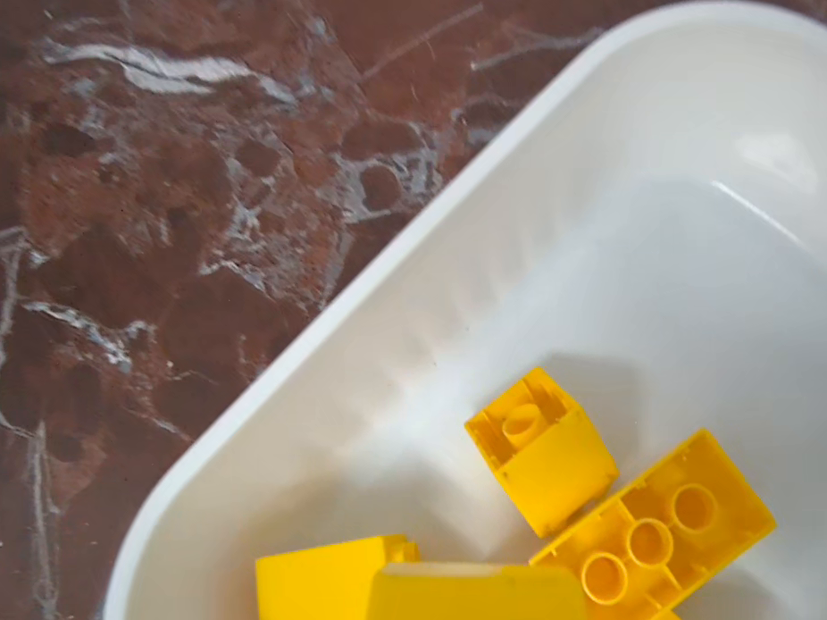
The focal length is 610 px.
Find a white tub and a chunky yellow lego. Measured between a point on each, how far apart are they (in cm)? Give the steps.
White tub: pixel (764, 252), depth ≈ 20.9 cm
Chunky yellow lego: pixel (538, 441), depth ≈ 17.5 cm
Offset in the image plane ≈ 10.0 cm
Depth offset = 20.9 − 17.5 = 3.4 cm
Straight-line distance = √(offset in the image plane² + depth offset²) = √(10.0² + 3.4²) = 10.6 cm
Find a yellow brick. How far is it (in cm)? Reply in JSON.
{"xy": [312, 587], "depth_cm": 17.2}
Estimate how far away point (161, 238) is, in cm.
24.6
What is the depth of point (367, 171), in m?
0.242
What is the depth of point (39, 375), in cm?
23.7
